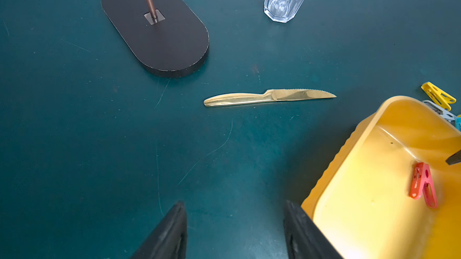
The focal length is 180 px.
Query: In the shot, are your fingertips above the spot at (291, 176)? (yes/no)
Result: no
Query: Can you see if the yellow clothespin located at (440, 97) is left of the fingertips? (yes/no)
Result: no
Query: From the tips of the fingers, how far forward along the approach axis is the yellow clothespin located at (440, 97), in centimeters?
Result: 22.6 centimeters
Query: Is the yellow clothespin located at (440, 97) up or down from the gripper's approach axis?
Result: down
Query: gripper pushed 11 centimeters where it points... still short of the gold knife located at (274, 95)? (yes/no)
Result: yes
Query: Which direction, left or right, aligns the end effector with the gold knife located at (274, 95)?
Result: right
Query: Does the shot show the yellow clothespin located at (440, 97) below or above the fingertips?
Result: above
